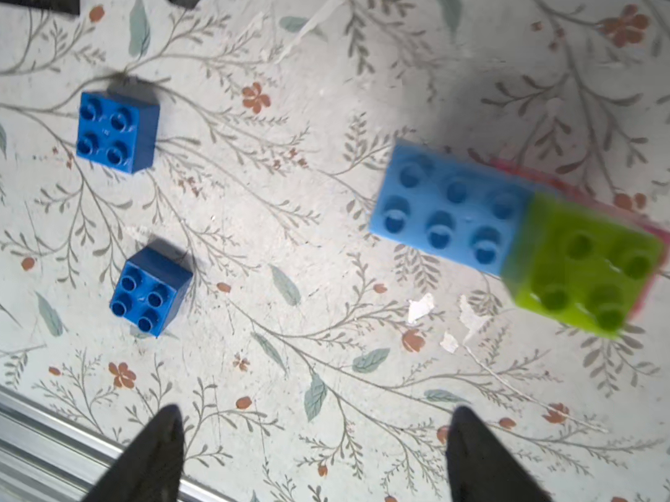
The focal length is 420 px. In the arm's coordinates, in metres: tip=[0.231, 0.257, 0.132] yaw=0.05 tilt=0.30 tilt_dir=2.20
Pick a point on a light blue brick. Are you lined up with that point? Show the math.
Light blue brick: at (450, 212)
Spot straight below the gripper: (363, 243)
Error right in the picture ≈ 0.033 m
Error up in the picture ≈ 0.033 m
Picture right, in the arm's axes = (cos(yaw), sin(yaw)) = (cos(0.05), sin(0.05)) = (0.999, 0.050)
Picture up, in the arm's axes = (-sin(yaw), cos(yaw)) = (-0.050, 0.999)
Move = error right · picture right + error up · picture up = 0.033 · (0.999, 0.050) + 0.033 · (-0.050, 0.999) = (0.031, 0.035) m
New position = tip + move = (0.231, 0.257) + (0.031, 0.035) = (0.262, 0.292) m
Length of the move = √(0.031² + 0.035²) = 0.047 m
Lined up (within 0.02 m)? 0.047 ≥ 0.02, so no
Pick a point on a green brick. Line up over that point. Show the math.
Green brick: at (586, 265)
Spot straight below the gripper: (363, 243)
Error right in the picture ≈ 0.069 m
Error up in the picture ≈ 0.026 m, after correcting for the viewing angle (in raw pixels, the point is below the landing spot)
Picture right, in the arm's axes = (cos(yaw), sin(yaw)) = (cos(0.05), sin(0.05)) = (0.999, 0.050)
Picture up, in the arm's axes = (-sin(yaw), cos(yaw)) = (-0.050, 0.999)
Move = error right · picture right + error up · picture up = 0.069 · (0.999, 0.050) + 0.026 · (-0.050, 0.999) = (0.068, 0.029) m
New position = tip + move = (0.231, 0.257) + (0.068, 0.029) = (0.299, 0.286) m
Length of the move = √(0.068² + 0.029²) = 0.074 m
Lined up already (within 0.02 m)? 0.074 ≥ 0.02, so no
